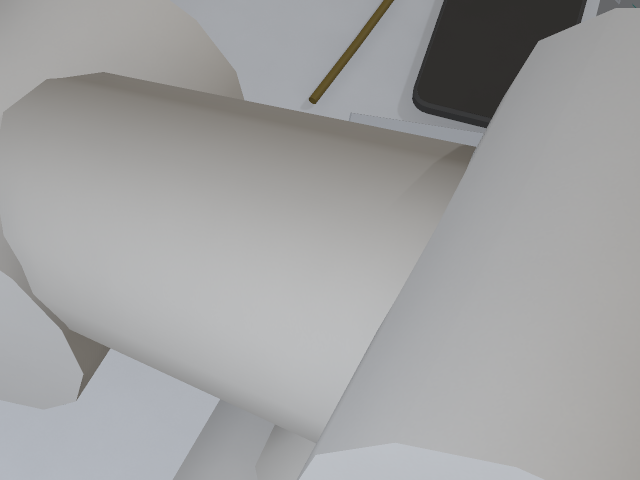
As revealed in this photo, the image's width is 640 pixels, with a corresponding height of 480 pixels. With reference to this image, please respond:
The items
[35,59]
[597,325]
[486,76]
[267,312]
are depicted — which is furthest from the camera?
[486,76]

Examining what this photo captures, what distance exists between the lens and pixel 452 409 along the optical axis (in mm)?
281

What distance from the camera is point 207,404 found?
2.300 feet

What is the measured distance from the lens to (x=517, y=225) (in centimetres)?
30.7

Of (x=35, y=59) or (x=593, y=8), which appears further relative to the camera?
(x=593, y=8)

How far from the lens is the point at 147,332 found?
42.6 centimetres

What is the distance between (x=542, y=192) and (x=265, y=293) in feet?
0.292

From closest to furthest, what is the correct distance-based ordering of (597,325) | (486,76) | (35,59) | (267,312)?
(597,325)
(267,312)
(35,59)
(486,76)

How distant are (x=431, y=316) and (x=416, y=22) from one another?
0.545 m

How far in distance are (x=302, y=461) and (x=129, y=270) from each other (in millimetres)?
70

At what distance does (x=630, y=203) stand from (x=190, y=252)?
0.137 m

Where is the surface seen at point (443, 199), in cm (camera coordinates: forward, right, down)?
(34.8, 2.8, -0.9)

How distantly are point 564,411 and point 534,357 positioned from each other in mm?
13

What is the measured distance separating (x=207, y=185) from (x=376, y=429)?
0.432 ft

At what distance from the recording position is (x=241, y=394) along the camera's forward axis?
404 millimetres

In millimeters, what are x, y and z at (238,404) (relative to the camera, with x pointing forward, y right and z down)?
(418, -22, 44)

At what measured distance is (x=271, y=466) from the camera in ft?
1.400

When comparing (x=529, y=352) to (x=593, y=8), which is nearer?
(x=529, y=352)

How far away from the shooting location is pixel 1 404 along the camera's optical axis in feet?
2.292

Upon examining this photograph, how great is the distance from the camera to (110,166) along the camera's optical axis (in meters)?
0.440

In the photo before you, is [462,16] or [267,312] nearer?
[267,312]

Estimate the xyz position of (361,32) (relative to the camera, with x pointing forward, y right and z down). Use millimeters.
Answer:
(822, 22, -109)

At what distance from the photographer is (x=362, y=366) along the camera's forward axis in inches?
12.39
